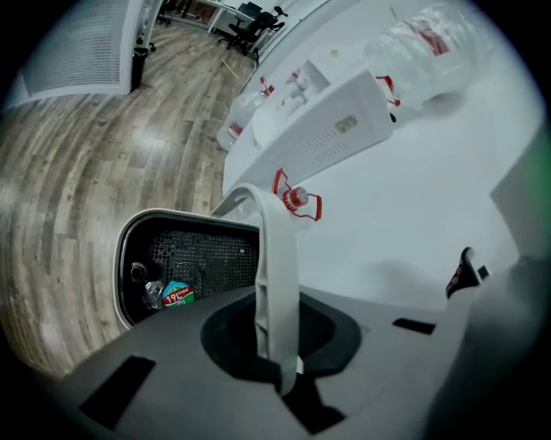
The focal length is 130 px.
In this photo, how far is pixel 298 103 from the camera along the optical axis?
0.949 ft

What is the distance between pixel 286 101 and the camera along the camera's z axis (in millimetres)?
330

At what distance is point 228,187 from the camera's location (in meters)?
0.664

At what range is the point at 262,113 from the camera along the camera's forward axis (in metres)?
0.435

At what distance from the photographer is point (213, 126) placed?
817 mm

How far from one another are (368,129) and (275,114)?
306 millimetres

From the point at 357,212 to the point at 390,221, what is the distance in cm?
11.7

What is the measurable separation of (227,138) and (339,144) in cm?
69.6

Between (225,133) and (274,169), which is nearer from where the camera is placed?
(274,169)

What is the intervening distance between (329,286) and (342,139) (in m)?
0.551

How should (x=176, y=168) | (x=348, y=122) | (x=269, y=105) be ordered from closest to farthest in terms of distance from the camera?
(x=348, y=122) → (x=269, y=105) → (x=176, y=168)

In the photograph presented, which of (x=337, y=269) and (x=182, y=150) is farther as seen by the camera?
(x=182, y=150)

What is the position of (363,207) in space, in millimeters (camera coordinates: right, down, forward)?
(317, -40, 408)

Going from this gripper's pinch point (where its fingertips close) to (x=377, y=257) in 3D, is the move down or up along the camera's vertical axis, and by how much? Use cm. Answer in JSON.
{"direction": "down", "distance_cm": 7.5}

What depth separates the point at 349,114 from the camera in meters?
0.268

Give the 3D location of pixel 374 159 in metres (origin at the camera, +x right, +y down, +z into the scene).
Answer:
(0.359, -0.215, 0.377)

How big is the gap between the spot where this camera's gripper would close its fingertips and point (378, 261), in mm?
422

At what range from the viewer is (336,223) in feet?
1.596

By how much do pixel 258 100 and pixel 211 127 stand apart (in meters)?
0.482

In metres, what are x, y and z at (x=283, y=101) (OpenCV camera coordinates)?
(0.031, -0.385, 0.341)

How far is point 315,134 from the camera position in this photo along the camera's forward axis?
347 millimetres

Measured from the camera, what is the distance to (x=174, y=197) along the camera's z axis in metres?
0.589

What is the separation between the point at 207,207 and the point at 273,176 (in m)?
0.415

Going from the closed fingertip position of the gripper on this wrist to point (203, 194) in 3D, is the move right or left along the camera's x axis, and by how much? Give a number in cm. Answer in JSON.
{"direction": "left", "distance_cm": 41.5}

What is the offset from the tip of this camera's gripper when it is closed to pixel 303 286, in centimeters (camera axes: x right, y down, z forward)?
(12.9, 26.6, 45.3)

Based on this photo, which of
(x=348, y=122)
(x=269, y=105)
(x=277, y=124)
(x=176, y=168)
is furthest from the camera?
(x=176, y=168)

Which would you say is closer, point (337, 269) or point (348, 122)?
point (348, 122)
